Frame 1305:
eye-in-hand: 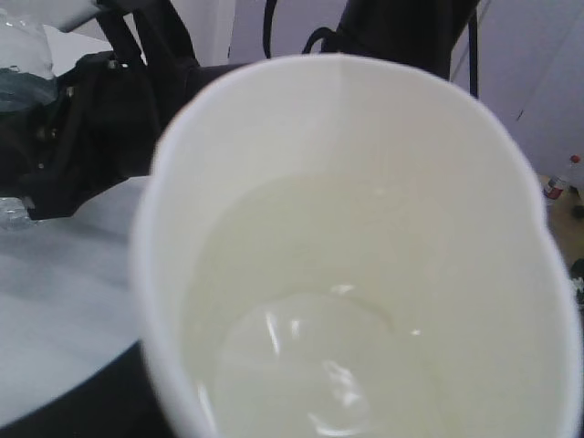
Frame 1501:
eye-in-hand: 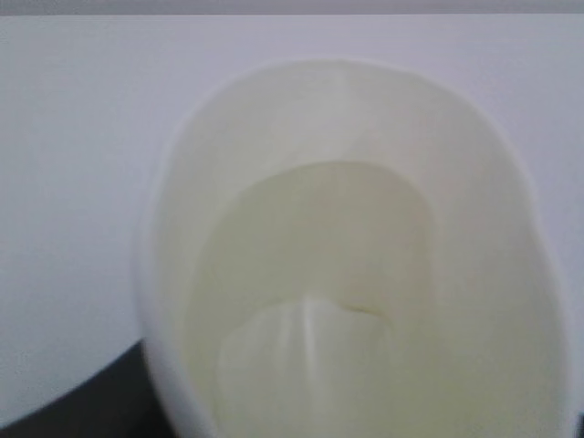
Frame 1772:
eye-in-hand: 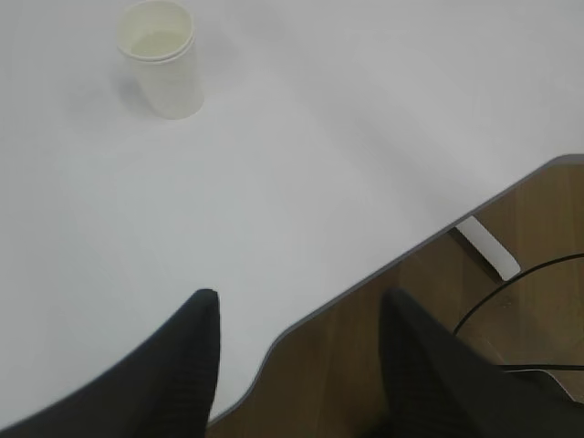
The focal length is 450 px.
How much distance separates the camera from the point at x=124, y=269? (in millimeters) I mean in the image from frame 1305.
The depth is 257 millimeters.
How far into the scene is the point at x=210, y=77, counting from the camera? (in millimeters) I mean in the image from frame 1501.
Close to 259 millimeters.
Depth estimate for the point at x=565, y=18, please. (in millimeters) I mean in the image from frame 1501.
It's roughly 337 millimeters from the lens.
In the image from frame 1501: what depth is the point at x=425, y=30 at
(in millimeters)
315 millimeters from the camera.
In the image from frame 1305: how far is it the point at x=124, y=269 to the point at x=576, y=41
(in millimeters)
Somewhere around 1838 millimeters.
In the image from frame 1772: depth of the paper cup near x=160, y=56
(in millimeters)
Approximately 369 millimeters.
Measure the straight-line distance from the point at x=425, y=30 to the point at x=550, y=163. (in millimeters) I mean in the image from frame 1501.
Estimated: 149 millimeters.
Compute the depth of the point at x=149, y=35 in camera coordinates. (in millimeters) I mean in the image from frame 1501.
About 297 millimeters.
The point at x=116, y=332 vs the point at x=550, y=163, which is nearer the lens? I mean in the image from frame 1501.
The nearer one is the point at x=116, y=332.
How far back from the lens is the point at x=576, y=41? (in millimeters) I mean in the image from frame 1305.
Close to 1597 millimeters.
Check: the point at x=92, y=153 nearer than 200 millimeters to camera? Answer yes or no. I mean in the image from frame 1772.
No.
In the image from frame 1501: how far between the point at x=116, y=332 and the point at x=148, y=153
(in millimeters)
Best guess: 92 millimeters.
